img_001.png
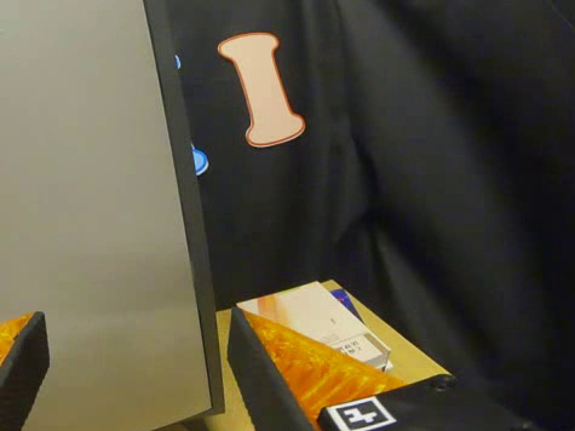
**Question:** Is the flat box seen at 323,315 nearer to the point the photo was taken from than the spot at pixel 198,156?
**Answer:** yes

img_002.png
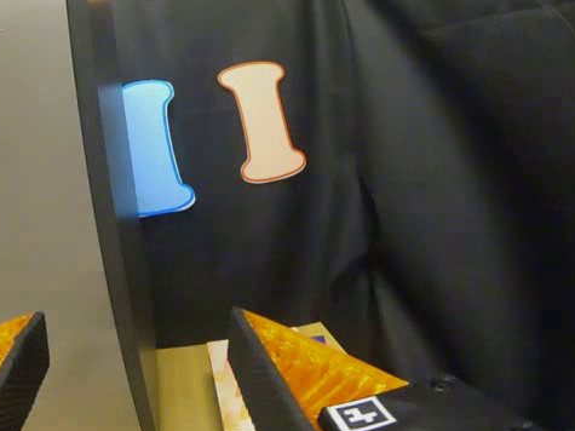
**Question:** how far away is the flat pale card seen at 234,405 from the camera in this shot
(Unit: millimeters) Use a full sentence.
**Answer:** The distance between the lens and the flat pale card seen at 234,405 is 514mm.

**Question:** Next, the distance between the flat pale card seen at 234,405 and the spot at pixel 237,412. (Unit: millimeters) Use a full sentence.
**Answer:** A string stretched from the flat pale card seen at 234,405 to the spot at pixel 237,412 would measure 19mm.

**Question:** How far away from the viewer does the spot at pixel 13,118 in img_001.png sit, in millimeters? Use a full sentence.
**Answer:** Looking through the camera, the spot at pixel 13,118 in img_001.png is about 210mm away.

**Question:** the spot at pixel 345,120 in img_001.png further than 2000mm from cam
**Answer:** no

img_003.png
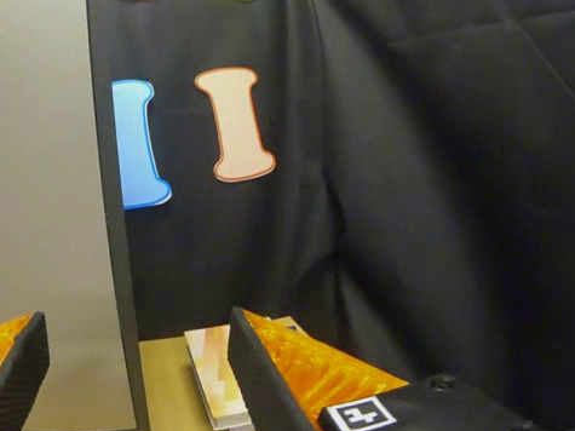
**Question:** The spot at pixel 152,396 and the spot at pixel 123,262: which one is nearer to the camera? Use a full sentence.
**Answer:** Comparing the spot at pixel 152,396 and the spot at pixel 123,262, the smaller distance from the camera belongs to the spot at pixel 123,262.

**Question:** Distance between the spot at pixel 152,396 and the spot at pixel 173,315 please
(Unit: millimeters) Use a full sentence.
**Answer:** Going straight from the spot at pixel 152,396 to the spot at pixel 173,315 covers 305mm.

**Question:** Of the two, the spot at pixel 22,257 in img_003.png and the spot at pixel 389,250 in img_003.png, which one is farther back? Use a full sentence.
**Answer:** Between the spot at pixel 22,257 in img_003.png and the spot at pixel 389,250 in img_003.png, the one lying at greater depth is the spot at pixel 389,250 in img_003.png.

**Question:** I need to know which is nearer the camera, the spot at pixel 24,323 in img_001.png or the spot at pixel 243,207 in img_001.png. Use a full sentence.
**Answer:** From the camera's viewpoint, the closer of the spot at pixel 24,323 in img_001.png and the spot at pixel 243,207 in img_001.png is the spot at pixel 24,323 in img_001.png.

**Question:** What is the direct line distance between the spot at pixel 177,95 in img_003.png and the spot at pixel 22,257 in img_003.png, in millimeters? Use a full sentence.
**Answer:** A straight line from the spot at pixel 177,95 in img_003.png to the spot at pixel 22,257 in img_003.png would be 678mm long.

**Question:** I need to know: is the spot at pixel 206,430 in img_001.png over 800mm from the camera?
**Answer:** no

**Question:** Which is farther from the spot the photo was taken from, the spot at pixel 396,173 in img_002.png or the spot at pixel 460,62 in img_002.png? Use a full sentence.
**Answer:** Comparing the spot at pixel 460,62 in img_002.png and the spot at pixel 396,173 in img_002.png, the more distant object is the spot at pixel 396,173 in img_002.png.

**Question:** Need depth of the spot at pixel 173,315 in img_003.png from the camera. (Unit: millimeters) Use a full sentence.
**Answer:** The range from the camera to the spot at pixel 173,315 in img_003.png is 903mm.

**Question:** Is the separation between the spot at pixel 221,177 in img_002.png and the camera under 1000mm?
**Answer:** yes

